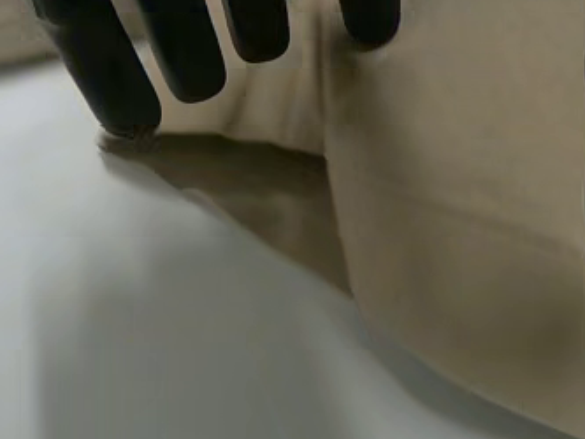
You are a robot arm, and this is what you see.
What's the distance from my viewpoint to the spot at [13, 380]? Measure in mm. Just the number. 191
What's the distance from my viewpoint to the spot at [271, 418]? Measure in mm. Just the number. 178
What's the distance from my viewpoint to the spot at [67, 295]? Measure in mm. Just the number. 209
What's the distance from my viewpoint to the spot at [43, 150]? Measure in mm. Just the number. 261
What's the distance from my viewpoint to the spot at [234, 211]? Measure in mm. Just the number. 225
